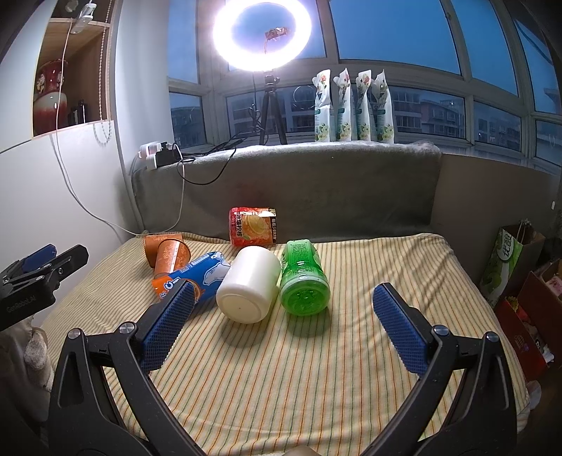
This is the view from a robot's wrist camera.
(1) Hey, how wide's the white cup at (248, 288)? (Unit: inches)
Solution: approx. 2.8 inches
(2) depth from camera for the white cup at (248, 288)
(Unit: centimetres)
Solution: approx. 24.4 centimetres
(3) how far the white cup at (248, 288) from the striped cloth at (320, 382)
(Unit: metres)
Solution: approx. 0.135 metres
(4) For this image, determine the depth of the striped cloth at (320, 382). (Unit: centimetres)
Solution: approx. 17.4 centimetres
